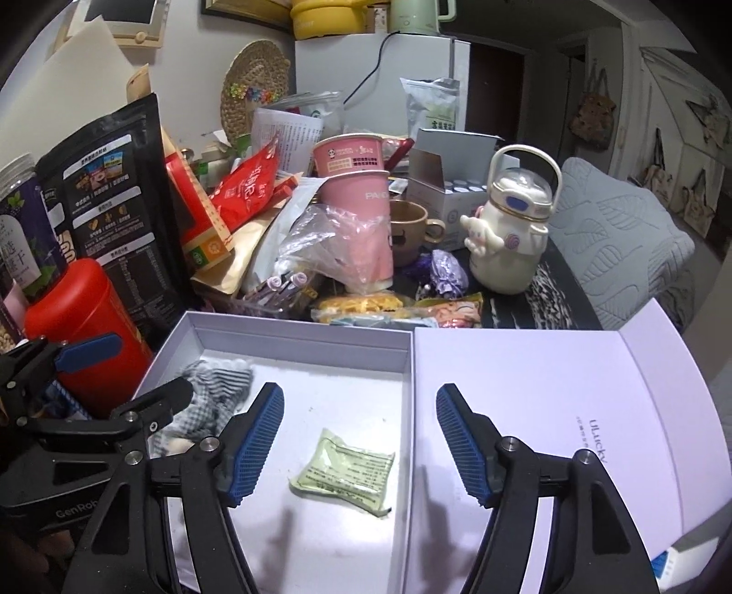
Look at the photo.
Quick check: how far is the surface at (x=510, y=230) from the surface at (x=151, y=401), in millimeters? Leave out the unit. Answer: 353
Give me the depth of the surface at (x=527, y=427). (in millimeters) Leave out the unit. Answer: 148
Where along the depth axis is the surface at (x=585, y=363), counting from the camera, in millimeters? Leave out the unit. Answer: 176
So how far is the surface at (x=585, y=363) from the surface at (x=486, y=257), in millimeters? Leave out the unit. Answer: 183
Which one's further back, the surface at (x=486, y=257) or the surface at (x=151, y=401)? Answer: surface at (x=486, y=257)
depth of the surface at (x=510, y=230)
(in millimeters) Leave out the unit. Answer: 281
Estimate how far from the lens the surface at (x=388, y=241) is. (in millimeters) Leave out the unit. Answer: 301
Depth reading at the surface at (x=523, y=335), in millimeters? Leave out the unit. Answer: 207
